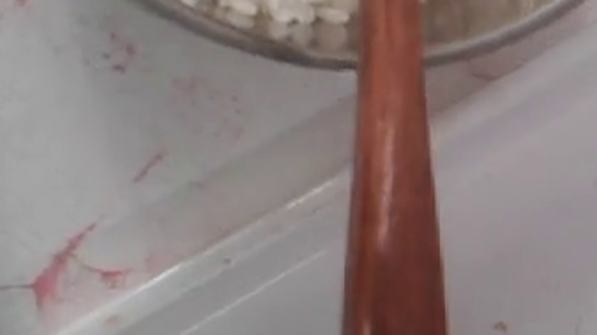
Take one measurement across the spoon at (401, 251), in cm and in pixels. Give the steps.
Real size ≈ 1.2 cm
Edges: (349, 251), (441, 252)
Size in pixels = √((441 − 349)² + (252 − 251)²) = 92 px
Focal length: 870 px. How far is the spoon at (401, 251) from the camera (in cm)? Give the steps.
Distance from the camera = focal length × real size ÷ size in pixels = 870 × 1.2 ÷ 92 = 11.3 cm
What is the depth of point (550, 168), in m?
0.24
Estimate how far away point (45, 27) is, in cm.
18.6
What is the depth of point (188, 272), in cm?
20.8
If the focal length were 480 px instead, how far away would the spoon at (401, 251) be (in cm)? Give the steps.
Distance from the camera = focal length × real size ÷ size in pixels = 480 × 1.2 ÷ 92 = 6.3 cm
